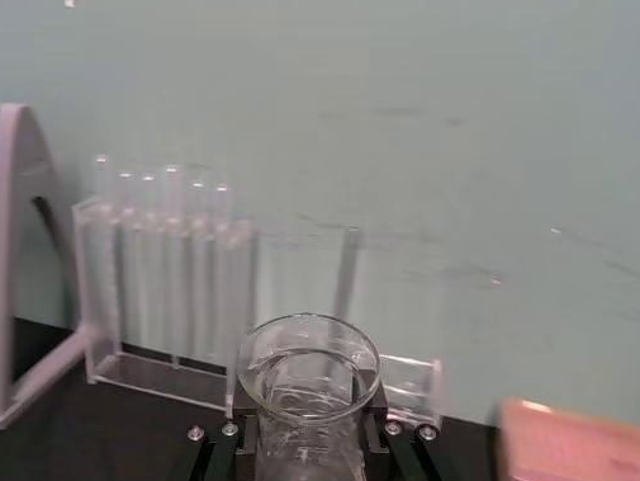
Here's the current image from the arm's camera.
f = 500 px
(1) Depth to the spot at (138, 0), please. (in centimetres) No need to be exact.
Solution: It's about 42 cm away.
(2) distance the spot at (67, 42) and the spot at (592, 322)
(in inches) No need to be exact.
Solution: Estimated: 21 in.
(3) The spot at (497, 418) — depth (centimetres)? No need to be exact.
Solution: 48 cm from the camera.
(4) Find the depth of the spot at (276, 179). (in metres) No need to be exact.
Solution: Approximately 0.45 m.
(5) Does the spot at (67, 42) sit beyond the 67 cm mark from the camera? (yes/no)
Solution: No.
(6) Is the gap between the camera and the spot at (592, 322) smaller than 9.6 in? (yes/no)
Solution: No.
